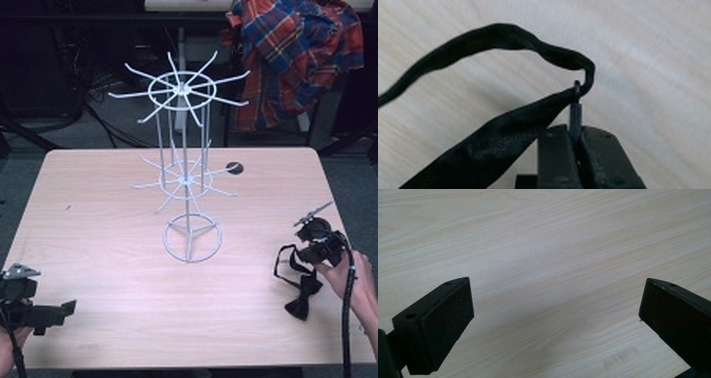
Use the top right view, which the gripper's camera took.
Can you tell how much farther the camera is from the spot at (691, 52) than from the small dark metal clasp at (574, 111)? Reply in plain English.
Roughly 0.038 m.
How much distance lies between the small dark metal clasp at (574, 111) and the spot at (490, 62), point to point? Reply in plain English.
My estimate is 0.046 m.
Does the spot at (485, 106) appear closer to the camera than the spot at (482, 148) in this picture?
No
